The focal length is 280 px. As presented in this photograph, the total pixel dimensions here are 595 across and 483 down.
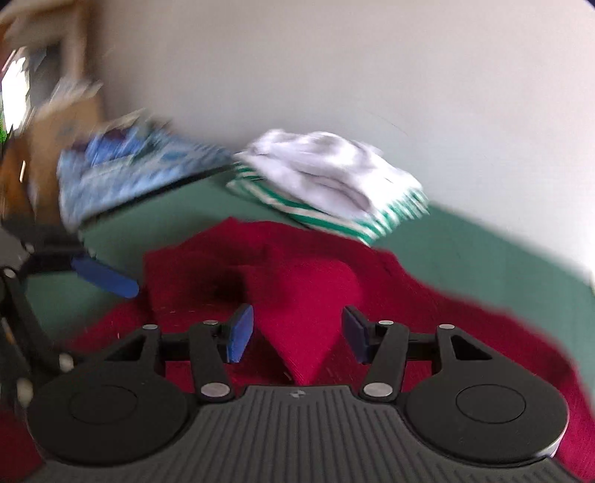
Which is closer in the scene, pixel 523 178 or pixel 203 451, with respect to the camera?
pixel 203 451

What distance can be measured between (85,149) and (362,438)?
105.5cm

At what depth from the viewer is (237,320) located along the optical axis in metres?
0.107

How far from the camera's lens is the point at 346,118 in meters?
0.532

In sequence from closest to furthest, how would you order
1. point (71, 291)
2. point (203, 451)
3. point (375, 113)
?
1. point (203, 451)
2. point (71, 291)
3. point (375, 113)

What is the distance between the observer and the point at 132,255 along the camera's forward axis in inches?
13.05

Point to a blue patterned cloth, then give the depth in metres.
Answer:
[130, 175], 0.606 metres

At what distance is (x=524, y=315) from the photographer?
0.265 meters

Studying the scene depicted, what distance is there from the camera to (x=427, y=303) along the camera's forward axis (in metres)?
0.271

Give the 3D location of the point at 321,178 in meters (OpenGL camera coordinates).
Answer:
(0.028, 0.091, -0.364)

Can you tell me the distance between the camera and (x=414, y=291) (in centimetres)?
28.4

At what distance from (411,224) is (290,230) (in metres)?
0.210

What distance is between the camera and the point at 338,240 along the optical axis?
334 millimetres

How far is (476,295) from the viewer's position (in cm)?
29.8

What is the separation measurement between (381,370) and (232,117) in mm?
794

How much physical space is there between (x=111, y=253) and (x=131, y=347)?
0.336 metres

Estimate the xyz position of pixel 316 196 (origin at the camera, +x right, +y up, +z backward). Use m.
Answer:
(0.020, 0.065, -0.357)

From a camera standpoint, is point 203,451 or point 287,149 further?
point 287,149
